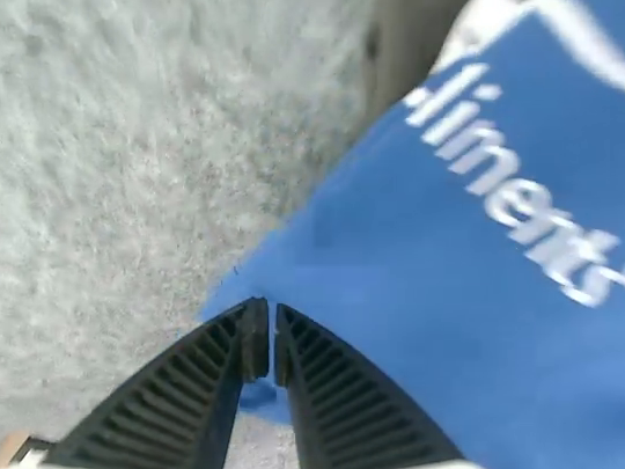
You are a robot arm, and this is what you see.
Prompt: Quick one: depth of the spot at pixel (620, 336)? No need to be exact.
Response: Depth: 6 inches.

Prompt: How much farther from the viewer is the spot at pixel (132, 280) than the spot at pixel (453, 246)? No need to be exact.
Response: That's about 3 inches.

Prompt: How far away does the spot at pixel (483, 350) sit from the point where this was shot? No need to be exact.
Response: It's 6 inches away.

